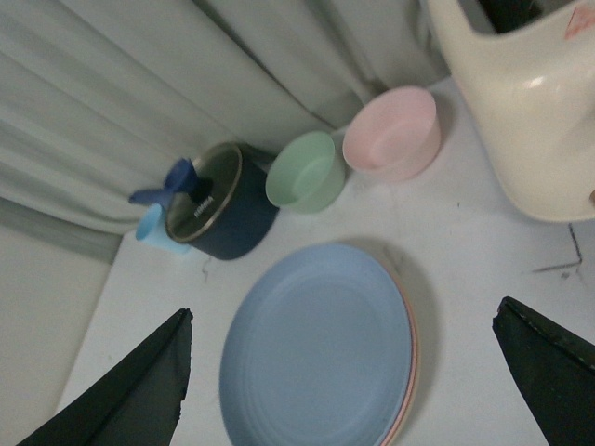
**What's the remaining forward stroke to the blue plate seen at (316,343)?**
20.5 cm

